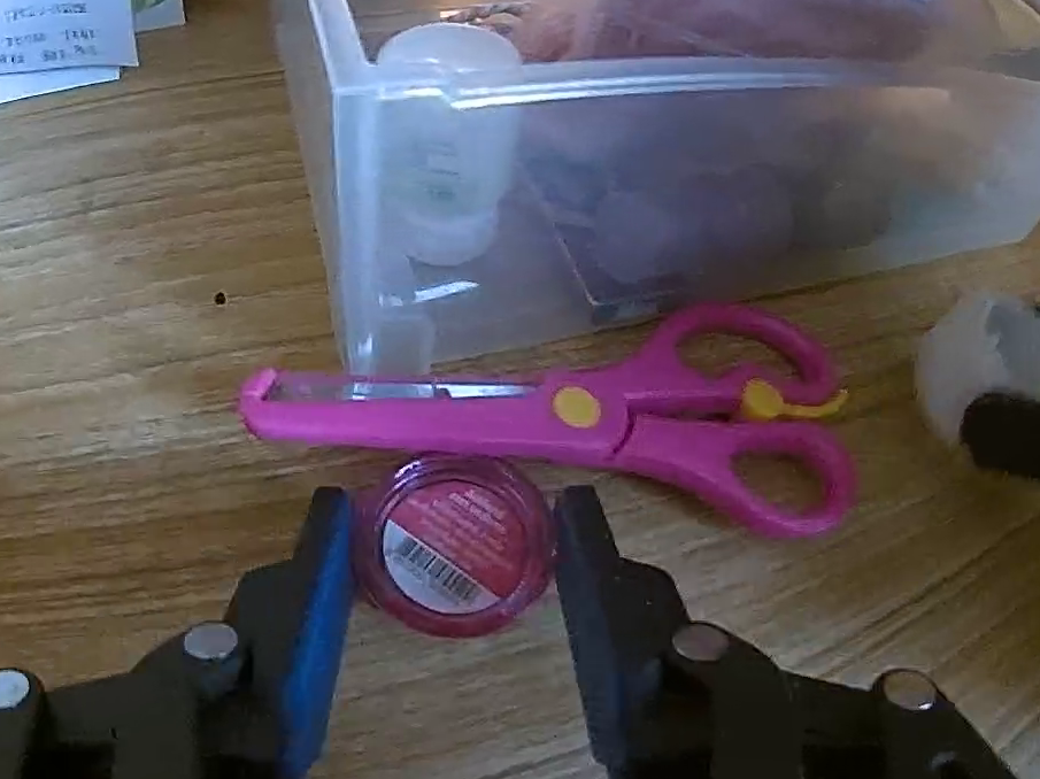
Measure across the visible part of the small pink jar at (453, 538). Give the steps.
True size ≈ 3.2 cm
Opposite edges: (453, 457), (453, 638)
Size in pixels = 638 - 457 = 181 px
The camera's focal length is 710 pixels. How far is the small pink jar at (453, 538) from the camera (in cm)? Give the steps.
Distance from the camera = focal length × true size / size in pixels = 710 × 3.2 / 181 = 12.6 cm
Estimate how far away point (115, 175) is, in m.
0.181
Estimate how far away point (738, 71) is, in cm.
9.9
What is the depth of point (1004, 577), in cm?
12.7
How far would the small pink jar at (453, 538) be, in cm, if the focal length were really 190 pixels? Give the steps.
Distance from the camera = focal length × true size / size in pixels = 190 × 3.2 / 181 = 3.4 cm
